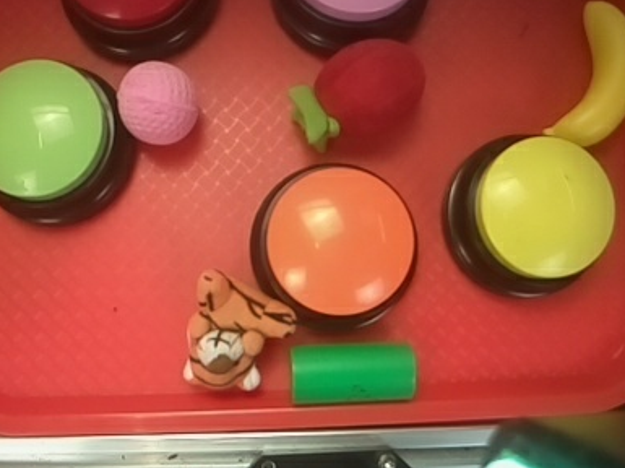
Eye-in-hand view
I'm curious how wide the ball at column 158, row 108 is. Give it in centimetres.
It measures about 3.7 centimetres.
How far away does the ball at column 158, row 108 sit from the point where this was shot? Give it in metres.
Looks like 0.251 metres.
